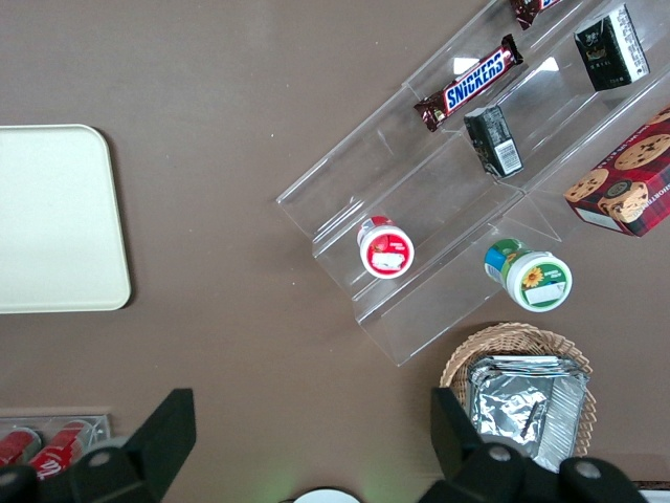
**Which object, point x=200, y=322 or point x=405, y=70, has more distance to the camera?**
point x=200, y=322

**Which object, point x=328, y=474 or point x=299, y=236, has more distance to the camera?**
point x=328, y=474

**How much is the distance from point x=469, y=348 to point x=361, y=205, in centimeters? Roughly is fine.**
26 centimeters

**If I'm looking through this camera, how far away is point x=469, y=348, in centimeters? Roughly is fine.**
61 centimeters

